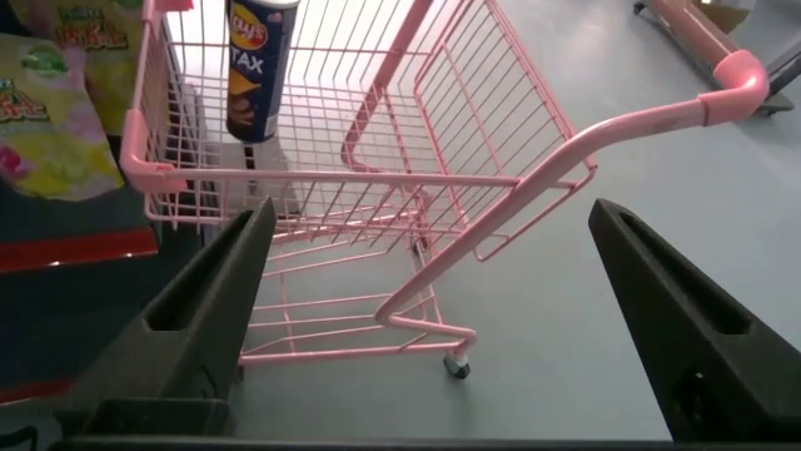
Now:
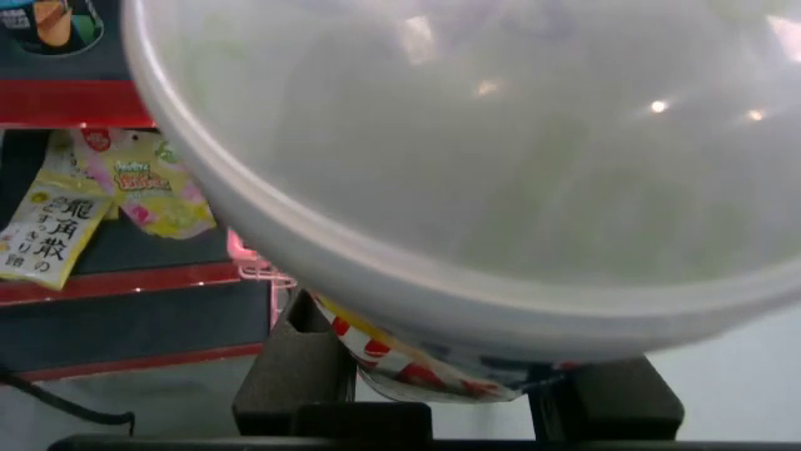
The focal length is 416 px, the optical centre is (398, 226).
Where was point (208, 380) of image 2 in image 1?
hidden
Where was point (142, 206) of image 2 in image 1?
[10, 148]
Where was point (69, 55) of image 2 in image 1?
out of view
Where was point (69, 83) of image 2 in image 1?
out of view
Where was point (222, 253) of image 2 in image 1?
[130, 216]
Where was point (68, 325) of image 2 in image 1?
out of view
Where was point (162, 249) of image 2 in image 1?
[45, 214]
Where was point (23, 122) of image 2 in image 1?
out of view
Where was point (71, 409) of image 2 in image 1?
out of view
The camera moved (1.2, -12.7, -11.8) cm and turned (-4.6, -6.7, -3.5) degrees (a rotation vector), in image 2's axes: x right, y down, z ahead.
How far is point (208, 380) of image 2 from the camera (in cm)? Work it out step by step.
In image 1: hidden, so can't triangulate
Depth by eye ≈ 106.8 cm
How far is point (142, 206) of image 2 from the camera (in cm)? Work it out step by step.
In image 1: (10, 148)
Lens distortion: small
With the camera's turn undone = (10, 148) rotated by (4.6, 6.7, 3.5) degrees = (92, 101)
Shift in y = 101 - 206 = -105 px
Pixels from centre = 101 - 226 = -125 px
Depth = (focal length · move down - pixels from centre · move ahead) / shift = (416 · (-12.7) - (-125) · (-11.8)) / (-105) = (-5283.2 - 1475) / (-105) = -6758.2 / (-105) = 64.4 cm
